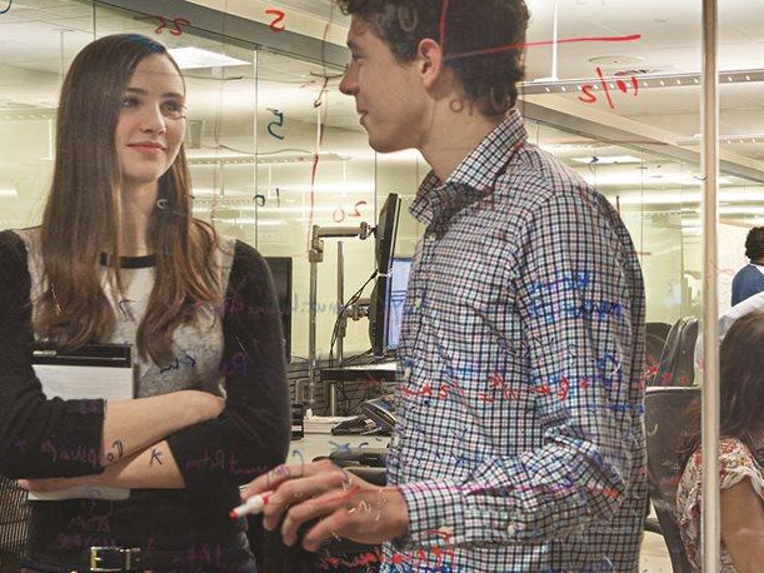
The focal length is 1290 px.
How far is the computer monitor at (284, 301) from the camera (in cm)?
162.1
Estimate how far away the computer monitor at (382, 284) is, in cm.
152.6
